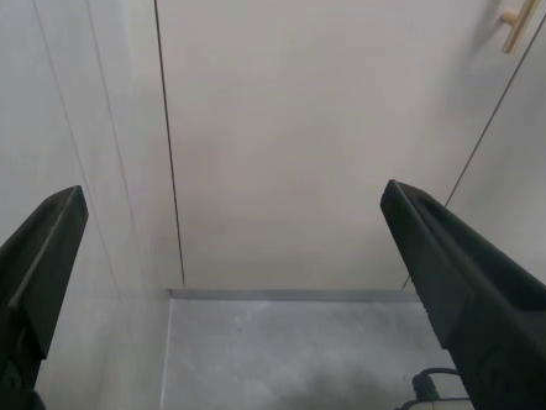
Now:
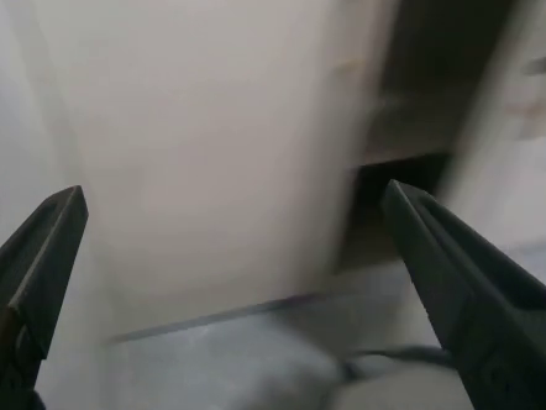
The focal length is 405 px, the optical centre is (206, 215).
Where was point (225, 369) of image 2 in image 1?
[276, 350]
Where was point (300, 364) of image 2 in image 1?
[359, 363]
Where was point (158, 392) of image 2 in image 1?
[203, 357]
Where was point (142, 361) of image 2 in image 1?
[192, 323]
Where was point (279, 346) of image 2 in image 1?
[339, 339]
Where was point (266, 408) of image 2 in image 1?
[314, 399]
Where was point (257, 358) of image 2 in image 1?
[313, 346]
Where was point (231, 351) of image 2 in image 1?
[286, 333]
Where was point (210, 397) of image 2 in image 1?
[256, 374]
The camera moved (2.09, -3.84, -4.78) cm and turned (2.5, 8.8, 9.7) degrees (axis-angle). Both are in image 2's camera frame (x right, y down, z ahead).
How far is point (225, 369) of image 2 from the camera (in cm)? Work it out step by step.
In image 1: (276, 350)
Lens distortion: small
Without the rotation = (276, 350) rotated by (-2.5, -8.8, -9.7) degrees = (237, 359)
Disparity in x = 237 − 225 = 12 px
Pixels from centre = 237 − 206 = 31 px
Depth = (focal length × move right − pixels from centre × move ahead) ÷ disparity = (405 × 2.09 − 31 × (-4.78)) ÷ 12 = (846.45 − (-148.18)) ÷ 12 = 994.63 ÷ 12 = 82.9 cm
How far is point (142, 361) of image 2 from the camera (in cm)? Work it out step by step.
In image 1: (192, 323)
Lens distortion: small
Without the rotation = (192, 323) rotated by (-2.5, -8.8, -9.7) degrees = (149, 350)
Disparity in y = 350 − 361 = -11 px
Pixels from centre = 350 − 215 = 135 px
Depth = (focal length × move down − pixels from centre × move ahead) ÷ disparity = (405 × (-3.84) − 135 × (-4.78)) ÷ (-11) = (-1555.2 − (-645.3)) ÷ (-11) = -909.9 ÷ (-11) = 82.7 cm
